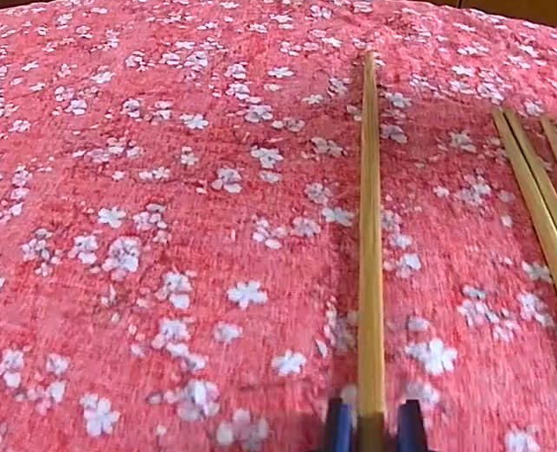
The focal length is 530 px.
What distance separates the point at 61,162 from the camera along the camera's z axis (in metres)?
0.198

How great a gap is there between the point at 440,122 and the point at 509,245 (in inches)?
2.82

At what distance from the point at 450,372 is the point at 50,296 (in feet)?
0.388

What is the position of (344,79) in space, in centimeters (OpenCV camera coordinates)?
(2.8, -6.7, 23.6)

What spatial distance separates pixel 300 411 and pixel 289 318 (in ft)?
0.093

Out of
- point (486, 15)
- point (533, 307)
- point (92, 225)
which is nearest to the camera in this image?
point (533, 307)

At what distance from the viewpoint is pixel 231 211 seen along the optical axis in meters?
0.175

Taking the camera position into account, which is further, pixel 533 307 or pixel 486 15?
pixel 486 15

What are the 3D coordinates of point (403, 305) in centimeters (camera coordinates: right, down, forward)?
(3.5, 2.2, 14.5)

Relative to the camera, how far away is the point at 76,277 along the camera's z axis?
156 mm

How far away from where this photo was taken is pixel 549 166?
0.192 metres

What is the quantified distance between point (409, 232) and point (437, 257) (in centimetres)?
1.3

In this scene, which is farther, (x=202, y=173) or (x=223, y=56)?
(x=223, y=56)

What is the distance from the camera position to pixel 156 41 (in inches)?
10.63

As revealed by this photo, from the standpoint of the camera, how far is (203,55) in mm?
254

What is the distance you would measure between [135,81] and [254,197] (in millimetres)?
104

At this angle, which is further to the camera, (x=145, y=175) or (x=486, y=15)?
(x=486, y=15)

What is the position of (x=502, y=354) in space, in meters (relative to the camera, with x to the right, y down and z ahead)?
(0.061, 0.035, 0.132)

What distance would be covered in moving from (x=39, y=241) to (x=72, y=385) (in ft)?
0.191

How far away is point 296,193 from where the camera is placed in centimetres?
18.0

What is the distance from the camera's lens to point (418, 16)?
0.286 metres

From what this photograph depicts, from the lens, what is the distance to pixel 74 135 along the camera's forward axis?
0.692 feet

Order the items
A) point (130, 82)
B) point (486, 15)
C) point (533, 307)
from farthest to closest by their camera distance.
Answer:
point (486, 15)
point (130, 82)
point (533, 307)
